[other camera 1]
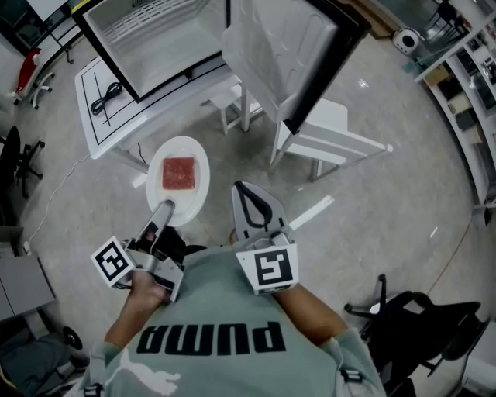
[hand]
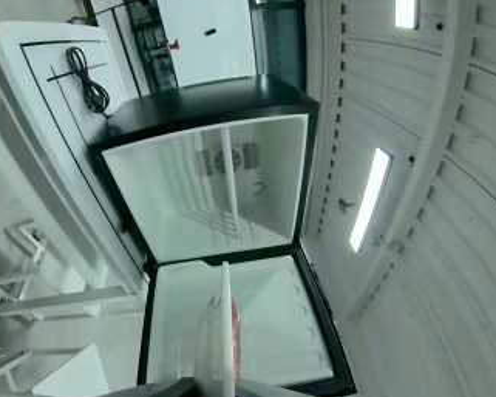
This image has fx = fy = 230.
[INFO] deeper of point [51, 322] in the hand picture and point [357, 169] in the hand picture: point [357, 169] in the hand picture
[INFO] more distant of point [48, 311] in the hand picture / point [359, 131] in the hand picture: point [359, 131] in the hand picture
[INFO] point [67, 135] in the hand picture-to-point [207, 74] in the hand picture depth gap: 7.6 ft
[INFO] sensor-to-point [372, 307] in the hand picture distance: 9.3 ft
